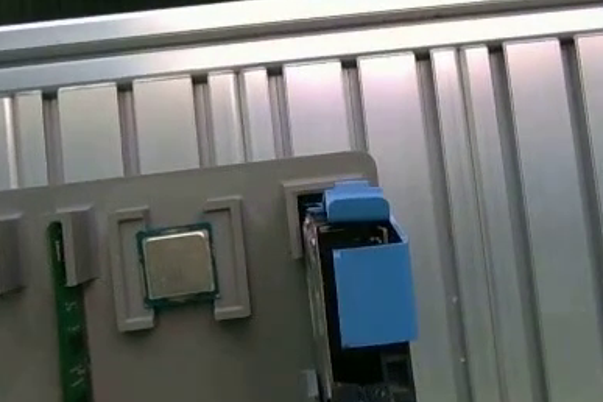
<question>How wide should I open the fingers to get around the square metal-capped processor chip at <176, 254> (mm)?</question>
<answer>Roughly 34 mm</answer>
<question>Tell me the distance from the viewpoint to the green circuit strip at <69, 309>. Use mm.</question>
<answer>Roughly 291 mm</answer>
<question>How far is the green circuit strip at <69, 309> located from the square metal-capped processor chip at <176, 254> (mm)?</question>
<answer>Roughly 56 mm</answer>
